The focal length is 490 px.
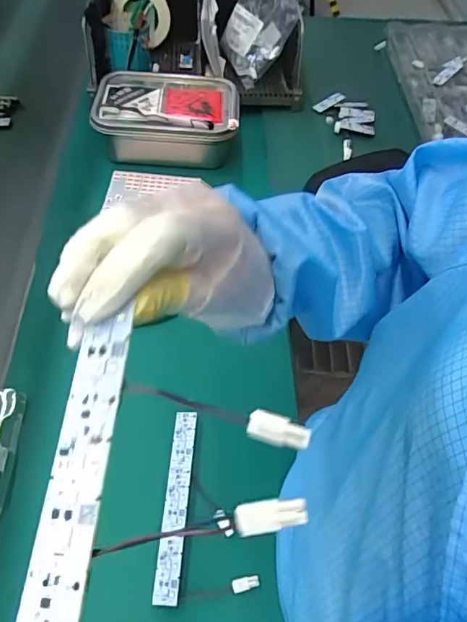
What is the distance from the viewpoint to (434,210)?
0.36 m

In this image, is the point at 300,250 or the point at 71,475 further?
the point at 300,250

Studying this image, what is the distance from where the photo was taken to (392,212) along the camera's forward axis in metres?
0.41

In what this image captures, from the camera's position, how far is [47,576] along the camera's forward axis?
17.5 cm

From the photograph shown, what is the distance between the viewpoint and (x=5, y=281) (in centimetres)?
89.6

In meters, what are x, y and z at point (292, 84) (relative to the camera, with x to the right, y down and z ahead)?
(0.114, -0.441, 0.925)

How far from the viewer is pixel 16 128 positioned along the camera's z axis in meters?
0.90

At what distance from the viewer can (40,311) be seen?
627 millimetres

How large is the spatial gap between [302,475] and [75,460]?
28.5cm

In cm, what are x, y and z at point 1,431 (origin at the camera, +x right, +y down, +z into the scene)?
(-25.9, 13.3, 54.8)

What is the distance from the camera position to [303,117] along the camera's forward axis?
37.14 inches

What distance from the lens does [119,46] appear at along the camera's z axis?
2.822ft

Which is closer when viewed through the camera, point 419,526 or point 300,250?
point 419,526

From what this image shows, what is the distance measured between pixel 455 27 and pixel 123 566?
126.3cm

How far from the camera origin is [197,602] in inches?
19.36

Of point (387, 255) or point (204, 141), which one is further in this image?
point (204, 141)

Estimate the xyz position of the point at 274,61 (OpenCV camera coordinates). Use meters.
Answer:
(0.078, -0.480, 0.913)

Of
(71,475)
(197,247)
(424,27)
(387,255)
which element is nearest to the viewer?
(71,475)

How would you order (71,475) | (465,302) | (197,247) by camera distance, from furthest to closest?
1. (465,302)
2. (197,247)
3. (71,475)

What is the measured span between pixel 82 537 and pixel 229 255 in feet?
0.45

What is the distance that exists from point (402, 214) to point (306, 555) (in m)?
0.28

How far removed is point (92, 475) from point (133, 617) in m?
0.37

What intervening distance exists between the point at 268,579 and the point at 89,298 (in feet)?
1.36
